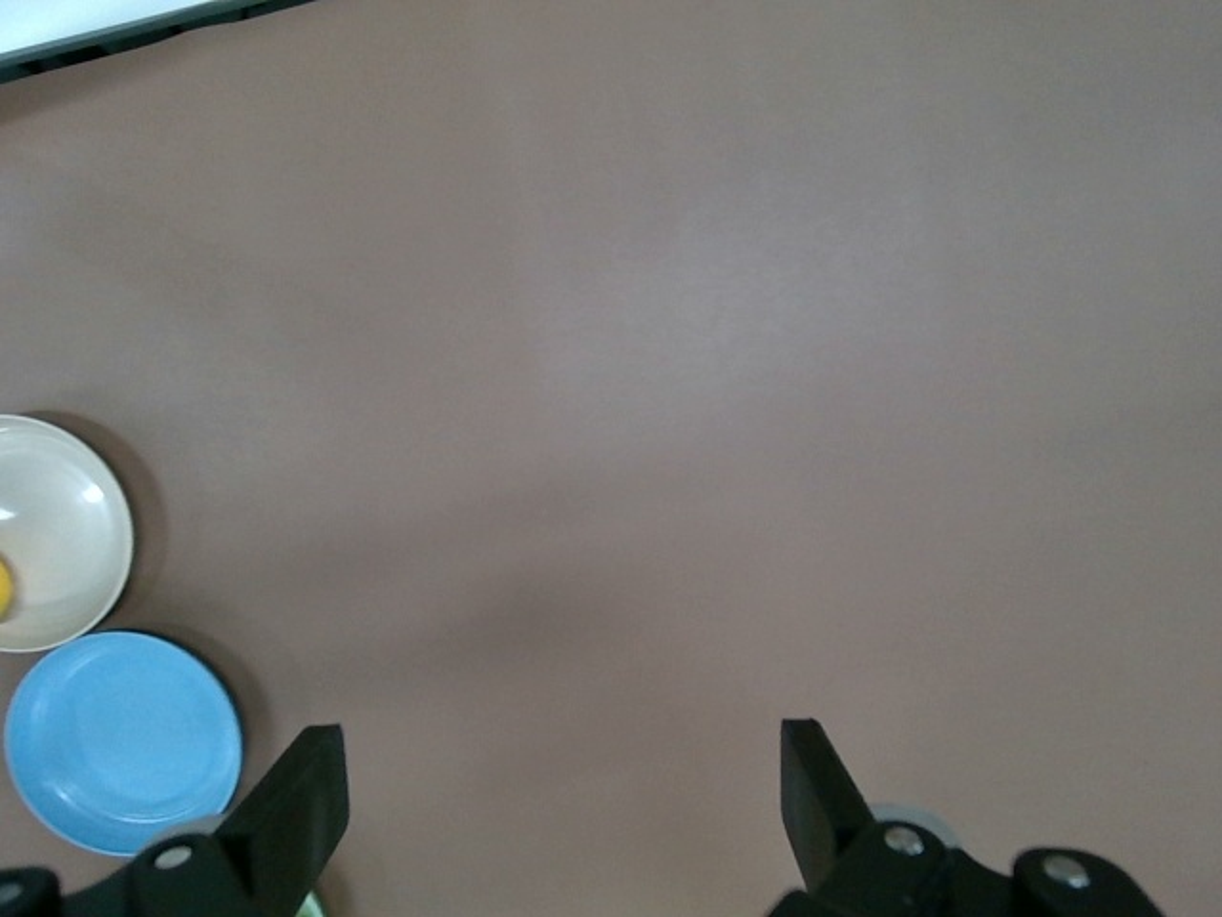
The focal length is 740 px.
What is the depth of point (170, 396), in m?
0.62
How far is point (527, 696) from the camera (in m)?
0.64
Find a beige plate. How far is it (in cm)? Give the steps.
Position in the image: (58, 526)
Edge pixels: (67, 432), (67, 642)
Apparent span = 642 - 432 = 210 px
Physical span ~ 17.8 cm
Distance = focal length * physical span / apparent span = 740 * 17.8 / 210 = 62.7 cm
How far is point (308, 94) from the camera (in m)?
0.59
